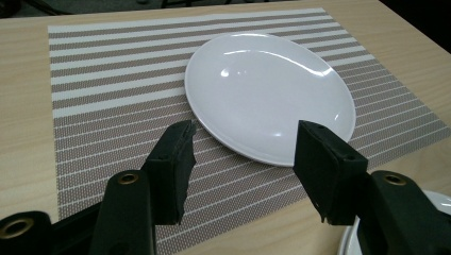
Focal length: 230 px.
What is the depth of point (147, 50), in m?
0.295
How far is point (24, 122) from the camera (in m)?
0.215
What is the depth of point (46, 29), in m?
0.287
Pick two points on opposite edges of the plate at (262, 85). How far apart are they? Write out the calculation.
Real span ~ 19.7 cm
Edges: (188, 64), (351, 134)
Span in pixels = sqrt((351 - 188)**2 + (134 - 64)**2) = 177 px
